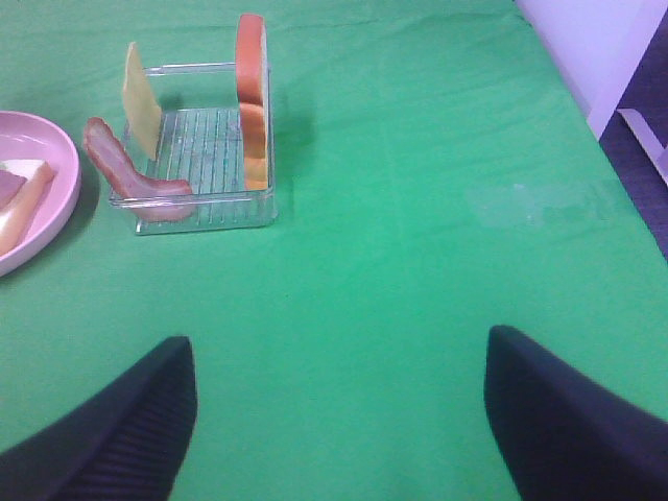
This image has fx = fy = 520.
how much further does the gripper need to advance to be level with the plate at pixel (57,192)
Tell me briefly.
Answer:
0.36m ahead.
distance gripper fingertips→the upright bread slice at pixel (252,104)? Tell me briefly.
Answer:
Roughly 0.33m.
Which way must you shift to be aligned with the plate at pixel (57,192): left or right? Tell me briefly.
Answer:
The plate at pixel (57,192)? left.
